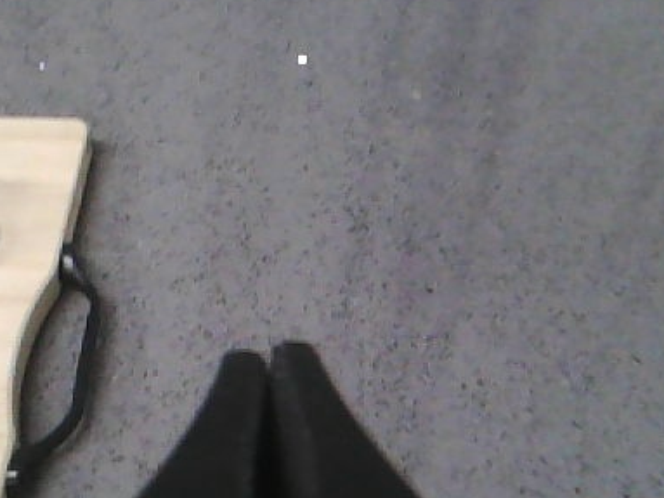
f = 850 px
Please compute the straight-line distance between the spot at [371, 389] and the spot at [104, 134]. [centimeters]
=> about 20.3 cm
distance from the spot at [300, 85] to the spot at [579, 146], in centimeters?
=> about 15.7 cm
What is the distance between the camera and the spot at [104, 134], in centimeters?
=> about 44.3 cm
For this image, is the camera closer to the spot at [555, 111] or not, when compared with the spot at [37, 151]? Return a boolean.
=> false
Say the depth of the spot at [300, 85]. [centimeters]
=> about 48.3 cm
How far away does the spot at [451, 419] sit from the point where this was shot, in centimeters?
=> about 34.3 cm
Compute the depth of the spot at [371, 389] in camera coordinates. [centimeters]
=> about 34.9 cm
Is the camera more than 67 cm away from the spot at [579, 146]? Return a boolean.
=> false
